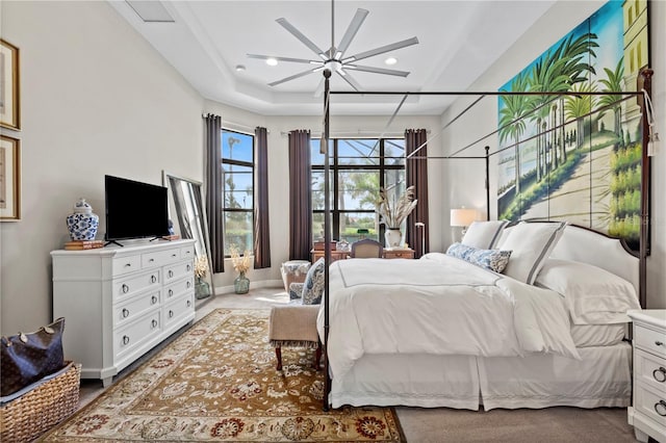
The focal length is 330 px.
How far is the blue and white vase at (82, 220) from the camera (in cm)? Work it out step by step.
Edge pixels: (82, 198), (82, 241)
Real size ≈ 31.2 cm
Size in pixels = 241 - 198 = 43 px
Distance = focal length × real size / size in pixels = 330 × 31.2 / 43 = 239.4 cm
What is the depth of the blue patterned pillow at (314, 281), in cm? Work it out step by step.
Edge pixels: (320, 257), (313, 304)
Real size ≈ 37.2 cm
Size in pixels = √((320 - 313)² + (304 - 257)²) = 48 px
Distance = focal length × real size / size in pixels = 330 × 37.2 / 48 = 255.8 cm
